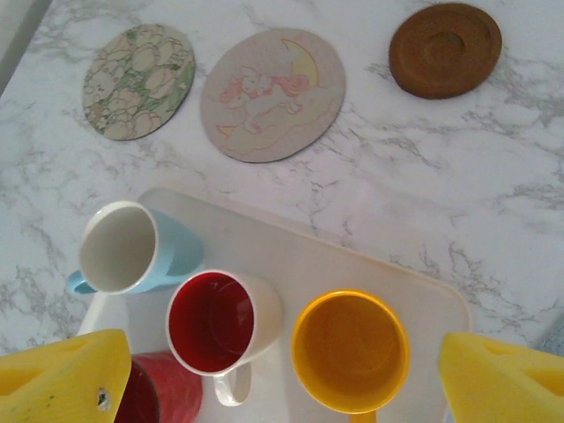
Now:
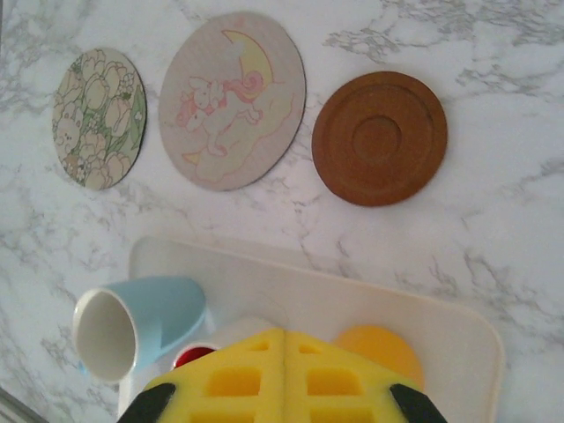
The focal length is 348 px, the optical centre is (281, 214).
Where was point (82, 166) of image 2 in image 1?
[106, 117]
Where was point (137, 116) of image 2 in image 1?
[181, 86]
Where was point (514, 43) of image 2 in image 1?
[505, 101]
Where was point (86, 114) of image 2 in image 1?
[128, 73]
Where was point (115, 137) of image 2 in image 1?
[151, 98]
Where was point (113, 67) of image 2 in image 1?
[169, 42]
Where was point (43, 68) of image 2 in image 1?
[94, 26]
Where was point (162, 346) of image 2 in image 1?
[167, 275]
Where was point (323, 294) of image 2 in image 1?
[323, 264]
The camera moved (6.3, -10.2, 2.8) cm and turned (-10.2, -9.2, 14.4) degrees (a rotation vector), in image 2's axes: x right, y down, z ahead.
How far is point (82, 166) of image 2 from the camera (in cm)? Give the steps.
Same point in image 1: (106, 117)
Lens distortion: small
Corrected for the turn = (106, 117) rotated by (10.2, 9.2, -14.4) degrees = (138, 97)
Shift in y = 97 − 166 = -69 px
Pixels from centre = 97 − 214 = -117 px
Depth = (focal length × move down − pixels from centre × move ahead) ÷ shift = (348 × (-10.2) − (-117) × 2.8) ÷ (-69) = (-3549.6 − (-327.6)) ÷ (-69) = -3222 ÷ (-69) = 46.7 cm
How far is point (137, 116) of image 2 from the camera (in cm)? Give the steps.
Same point in image 1: (181, 86)
Lens distortion: small
Corrected for the turn = (181, 86) rotated by (10.2, 9.2, -14.4) degrees = (196, 42)
Shift in y = 42 − 116 = -74 px
Pixels from centre = 42 − 214 = -172 px
Depth = (focal length × move down − pixels from centre × move ahead) ÷ shift = (348 × (-10.2) − (-172) × 2.8) ÷ (-74) = (-3549.6 − (-481.6)) ÷ (-74) = -3068 ÷ (-74) = 41.5 cm
